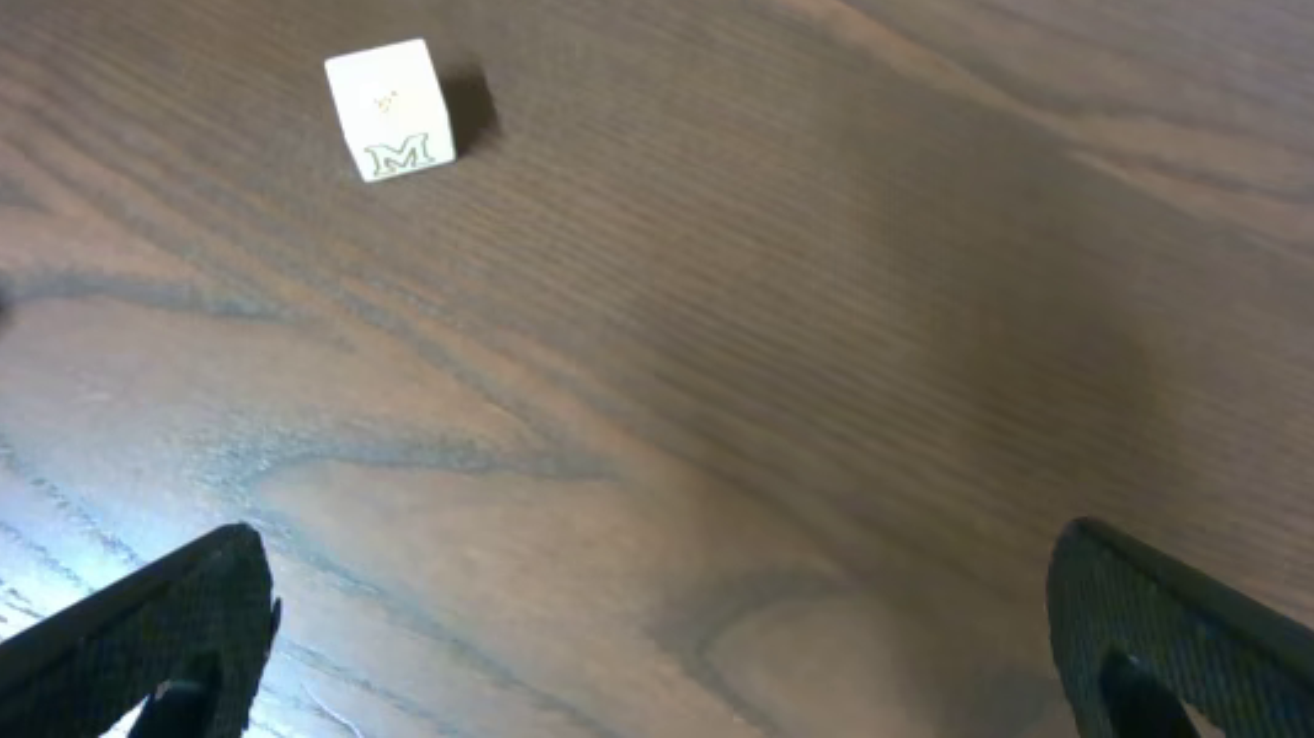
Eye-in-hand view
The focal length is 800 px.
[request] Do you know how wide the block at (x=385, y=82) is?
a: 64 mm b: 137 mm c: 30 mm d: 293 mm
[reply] c
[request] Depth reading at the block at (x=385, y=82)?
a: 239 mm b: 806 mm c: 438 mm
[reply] a
